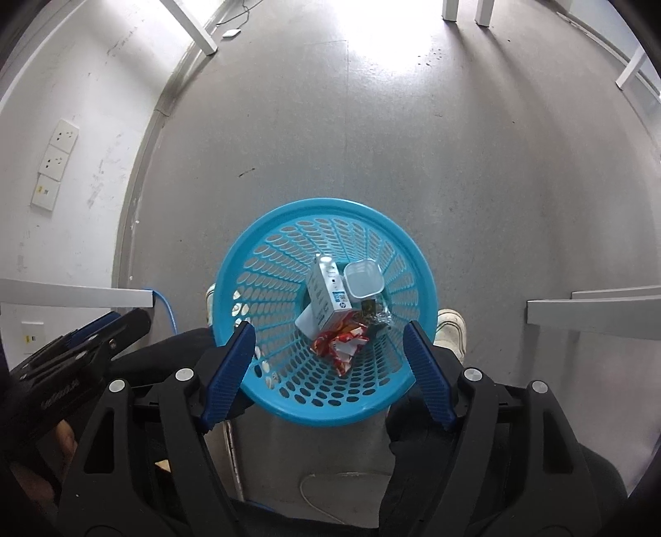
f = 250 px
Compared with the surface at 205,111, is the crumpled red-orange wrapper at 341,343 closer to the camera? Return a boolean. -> True
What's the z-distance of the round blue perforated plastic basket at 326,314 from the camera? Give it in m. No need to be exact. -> 0.40 meters
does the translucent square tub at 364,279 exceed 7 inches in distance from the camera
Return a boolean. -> True
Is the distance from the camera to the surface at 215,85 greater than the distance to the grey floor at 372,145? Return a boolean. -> True
